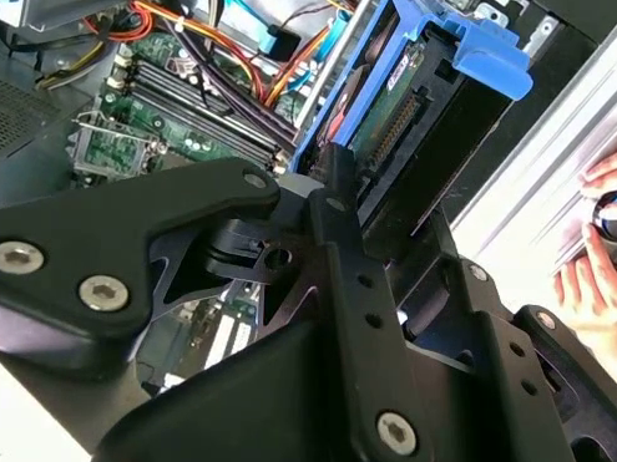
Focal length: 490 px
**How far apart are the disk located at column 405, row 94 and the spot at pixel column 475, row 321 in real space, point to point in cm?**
6.3 centimeters

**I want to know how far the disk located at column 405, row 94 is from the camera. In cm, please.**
12.9 centimeters

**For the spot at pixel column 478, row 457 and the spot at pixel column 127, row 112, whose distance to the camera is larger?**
the spot at pixel column 127, row 112

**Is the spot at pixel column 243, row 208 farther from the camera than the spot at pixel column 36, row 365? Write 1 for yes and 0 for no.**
1

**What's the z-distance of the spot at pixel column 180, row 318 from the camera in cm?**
50.4 centimeters

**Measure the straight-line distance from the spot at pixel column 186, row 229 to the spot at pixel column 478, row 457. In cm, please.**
6.3 centimeters

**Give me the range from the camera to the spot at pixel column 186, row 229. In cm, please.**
9.3 centimeters

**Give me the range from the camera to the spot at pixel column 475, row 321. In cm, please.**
10.0 centimeters

